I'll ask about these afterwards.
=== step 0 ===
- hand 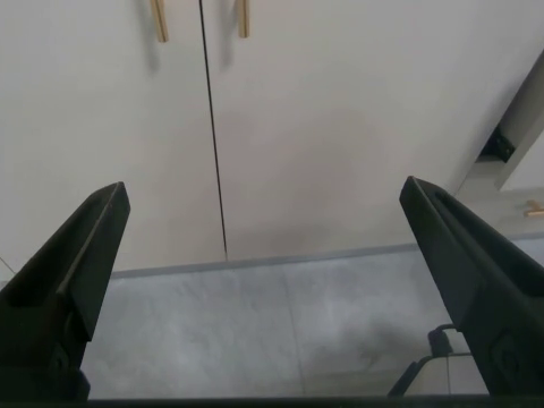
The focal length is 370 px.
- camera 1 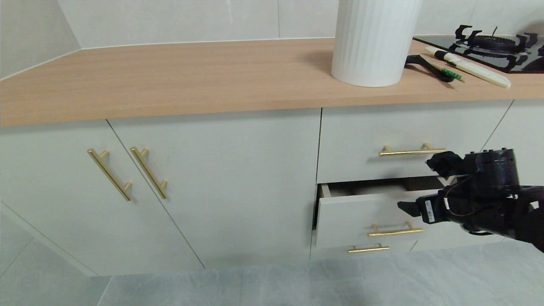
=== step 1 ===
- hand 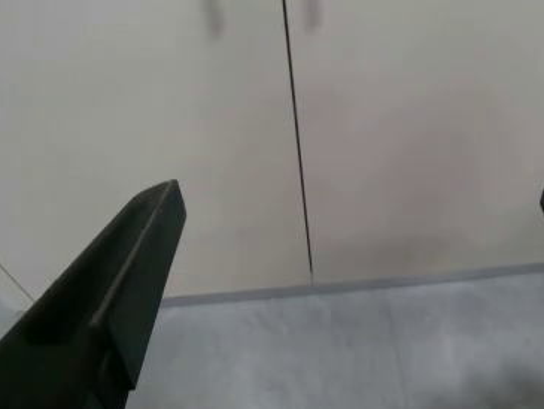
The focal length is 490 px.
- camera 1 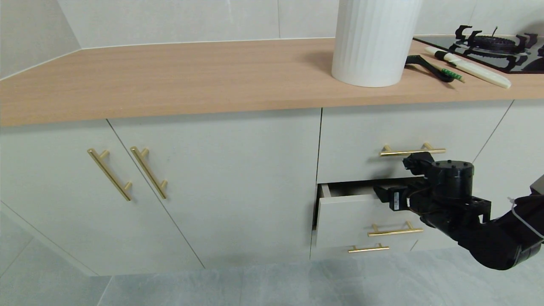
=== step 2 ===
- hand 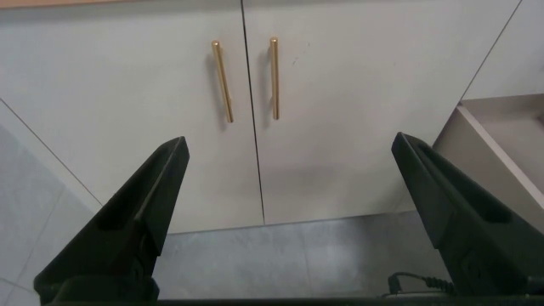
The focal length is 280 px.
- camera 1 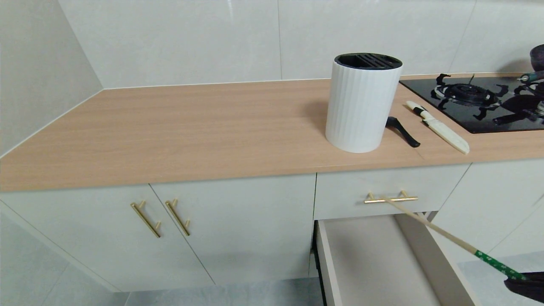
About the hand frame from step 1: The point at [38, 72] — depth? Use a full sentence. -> From the lens, the point at [38, 72] is about 41.7 cm away.
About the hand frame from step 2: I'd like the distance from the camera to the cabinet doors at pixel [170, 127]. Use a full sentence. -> Seen from the camera, the cabinet doors at pixel [170, 127] lies at a depth of 47.0 cm.
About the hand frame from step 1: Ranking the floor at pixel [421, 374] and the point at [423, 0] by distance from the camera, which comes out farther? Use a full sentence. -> When the floor at pixel [421, 374] and the point at [423, 0] are compared by camera distance, the farther is the floor at pixel [421, 374].
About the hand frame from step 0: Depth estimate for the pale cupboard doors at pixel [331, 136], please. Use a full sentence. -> The pale cupboard doors at pixel [331, 136] appears at a camera distance of 48.7 cm.
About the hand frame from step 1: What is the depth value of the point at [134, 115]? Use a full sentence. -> The point at [134, 115] has a depth from the camera of 44.9 cm.
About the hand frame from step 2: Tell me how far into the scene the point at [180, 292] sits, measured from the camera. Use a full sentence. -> The depth of the point at [180, 292] is 79.6 cm.
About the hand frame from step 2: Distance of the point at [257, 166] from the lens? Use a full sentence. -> Seen from the camera, the point at [257, 166] lies at a depth of 58.1 cm.
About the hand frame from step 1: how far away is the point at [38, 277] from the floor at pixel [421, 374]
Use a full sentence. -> The distance separating the floor at pixel [421, 374] and the point at [38, 277] is roughly 53.7 cm.
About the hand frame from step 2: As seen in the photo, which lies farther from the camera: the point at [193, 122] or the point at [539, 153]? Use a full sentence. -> Of the pair the point at [193, 122] and the point at [539, 153], the one farther out is the point at [539, 153].
